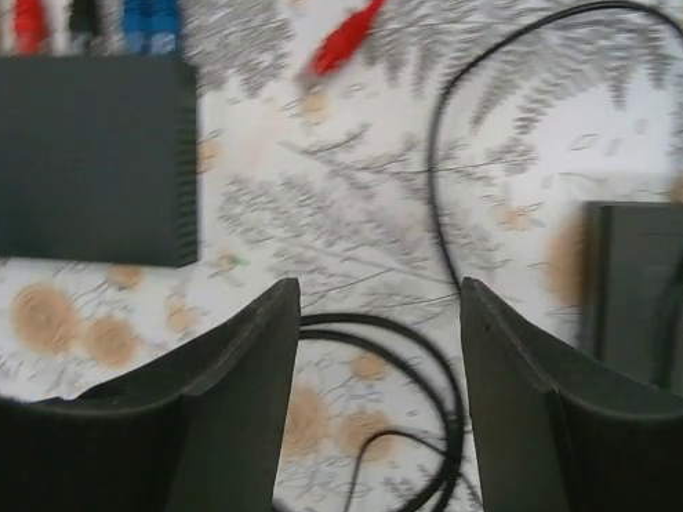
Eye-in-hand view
Keeping the camera still, which direction would the red plug @ (29, 24) have to move to be centred left-to-right in the image? Answer left or right. right
In this image, would the red plug @ (29, 24) be right or left of the black power adapter @ (664, 279)? left
Vertically in the frame, which direction is the red plug @ (29, 24) from the black power adapter @ (664, 279): down or up? up
